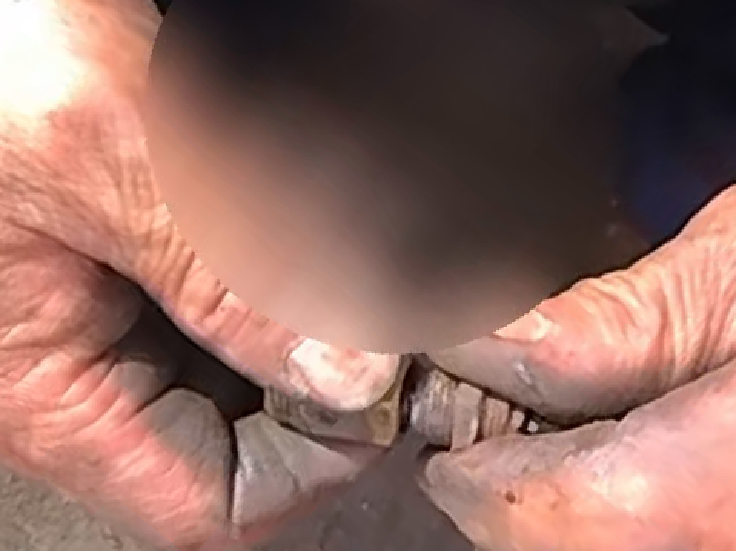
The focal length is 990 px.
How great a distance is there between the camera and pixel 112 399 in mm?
144

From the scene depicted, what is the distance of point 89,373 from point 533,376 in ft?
0.21

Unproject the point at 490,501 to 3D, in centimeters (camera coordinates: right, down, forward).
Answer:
(1.7, 3.2, 14.2)

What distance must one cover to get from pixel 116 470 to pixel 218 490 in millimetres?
16

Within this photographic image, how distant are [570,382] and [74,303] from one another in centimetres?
7.2

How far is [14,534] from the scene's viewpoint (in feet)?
1.42

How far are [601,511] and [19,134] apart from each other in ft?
0.30

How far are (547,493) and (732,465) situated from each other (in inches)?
0.91

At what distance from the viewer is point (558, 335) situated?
0.15m

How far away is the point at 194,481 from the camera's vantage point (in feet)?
0.49

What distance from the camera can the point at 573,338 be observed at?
0.485 ft

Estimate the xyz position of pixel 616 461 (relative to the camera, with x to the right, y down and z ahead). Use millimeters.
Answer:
(31, 24, 129)

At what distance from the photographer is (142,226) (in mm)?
135

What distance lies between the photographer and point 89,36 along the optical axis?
13.4 centimetres

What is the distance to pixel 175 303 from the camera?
0.14m

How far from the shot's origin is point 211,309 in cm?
14.1

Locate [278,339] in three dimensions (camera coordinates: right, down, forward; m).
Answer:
(-0.013, 0.009, 0.143)
